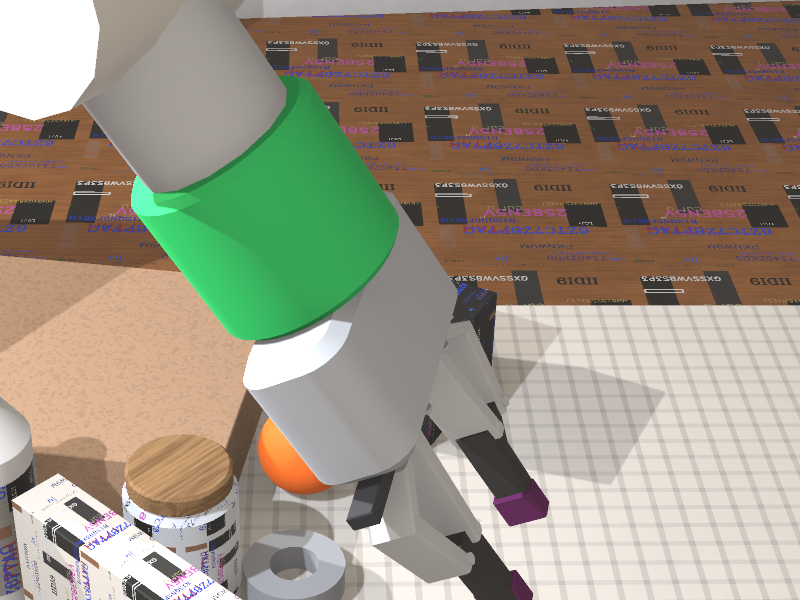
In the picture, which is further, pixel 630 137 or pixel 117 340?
pixel 630 137

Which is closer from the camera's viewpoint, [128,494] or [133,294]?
[128,494]

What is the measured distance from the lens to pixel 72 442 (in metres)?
1.037

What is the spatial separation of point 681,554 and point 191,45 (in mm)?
676

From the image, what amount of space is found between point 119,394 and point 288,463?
0.438 ft

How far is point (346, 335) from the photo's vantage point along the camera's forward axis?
1.641 ft

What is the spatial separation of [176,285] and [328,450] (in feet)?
2.334

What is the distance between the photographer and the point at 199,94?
472 mm

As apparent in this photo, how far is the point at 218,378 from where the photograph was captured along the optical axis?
1.104 metres

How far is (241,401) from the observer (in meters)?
1.082

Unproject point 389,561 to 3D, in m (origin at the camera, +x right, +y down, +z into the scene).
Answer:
(-0.007, 0.174, 1.029)

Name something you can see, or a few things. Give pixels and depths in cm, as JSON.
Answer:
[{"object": "jar", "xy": [187, 502], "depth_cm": 92.6}]

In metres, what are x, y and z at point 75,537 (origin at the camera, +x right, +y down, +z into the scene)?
(-0.189, 0.138, 0.899)

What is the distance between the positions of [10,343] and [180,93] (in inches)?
27.74

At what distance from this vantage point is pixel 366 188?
510 millimetres

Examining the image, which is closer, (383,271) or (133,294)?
(383,271)

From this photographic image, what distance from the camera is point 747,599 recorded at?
3.310ft

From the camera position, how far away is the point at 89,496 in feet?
3.052
